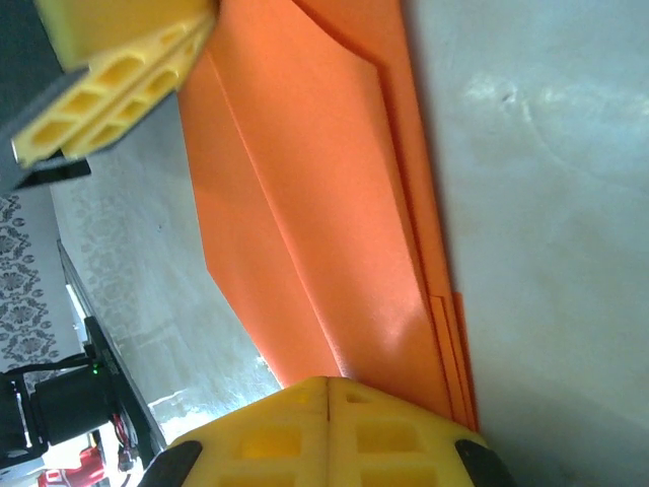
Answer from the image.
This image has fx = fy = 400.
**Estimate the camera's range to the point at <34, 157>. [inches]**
3.7in.

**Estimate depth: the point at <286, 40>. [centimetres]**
I'd say 7.7cm.

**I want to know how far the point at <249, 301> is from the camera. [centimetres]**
The depth is 12.2cm.

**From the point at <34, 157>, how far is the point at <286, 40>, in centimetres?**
roughly 6.6cm

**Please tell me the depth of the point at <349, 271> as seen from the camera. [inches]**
About 3.1in.

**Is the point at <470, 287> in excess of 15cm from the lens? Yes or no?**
No

